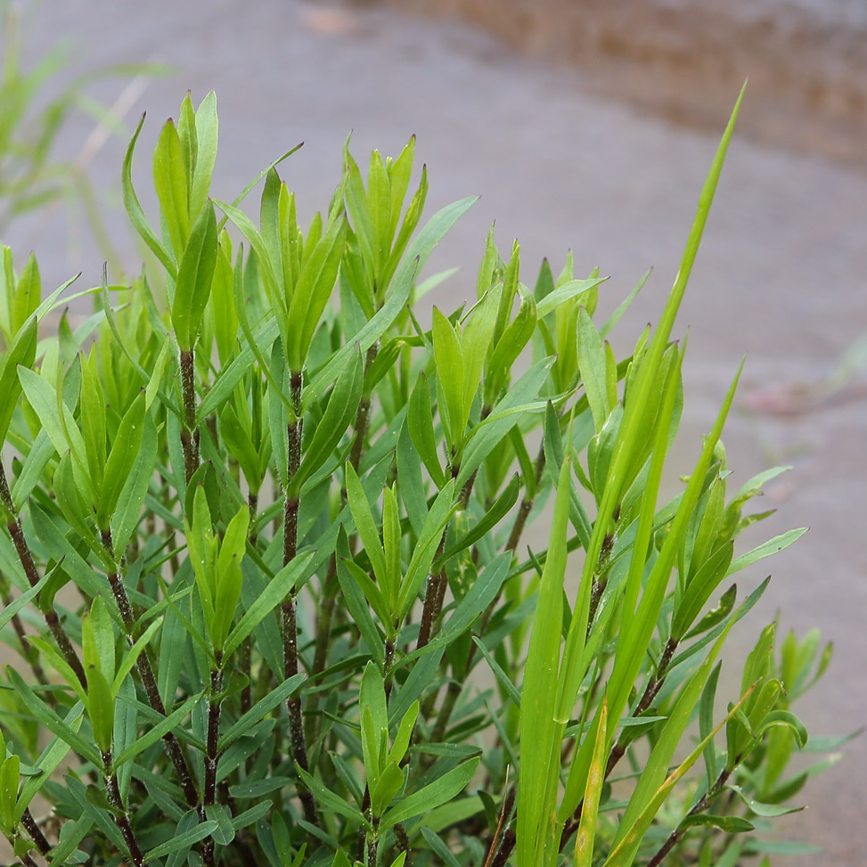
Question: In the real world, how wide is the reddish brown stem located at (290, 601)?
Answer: 0.004 metres

